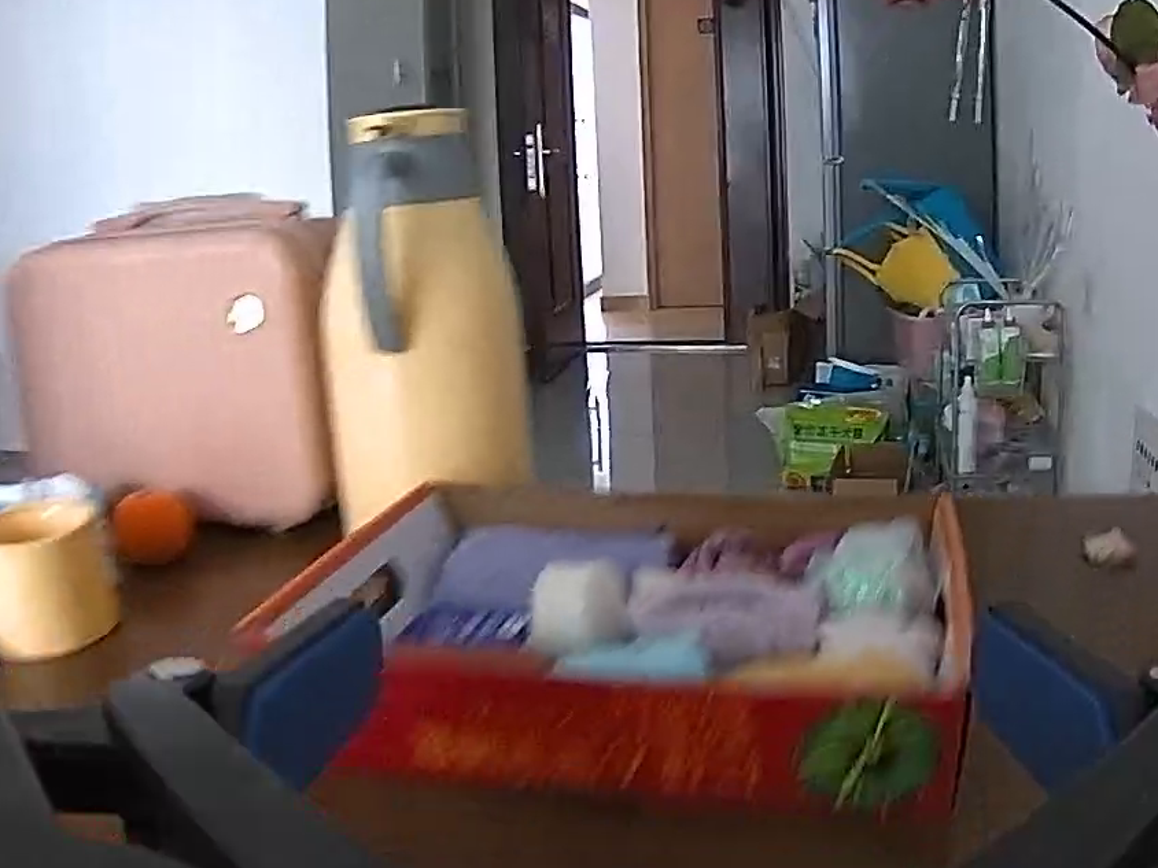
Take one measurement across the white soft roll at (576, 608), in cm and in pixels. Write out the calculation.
Real size ≈ 4.8 cm
Endpoints: (531, 610), (626, 606)
Size in the image = sqrt((626 - 531)^2 + (610 - 606)^2) = 95 px
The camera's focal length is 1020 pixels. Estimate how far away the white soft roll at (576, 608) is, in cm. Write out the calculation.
Distance = focal length * real size / size in the image = 1020 * 4.8 / 95 = 51.5 cm
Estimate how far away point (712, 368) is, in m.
4.615
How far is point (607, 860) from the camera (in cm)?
37.4
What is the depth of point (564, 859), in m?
0.374
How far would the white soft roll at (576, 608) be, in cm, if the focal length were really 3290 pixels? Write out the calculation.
Distance = focal length * real size / size in the image = 3290 * 4.8 / 95 = 166.2 cm
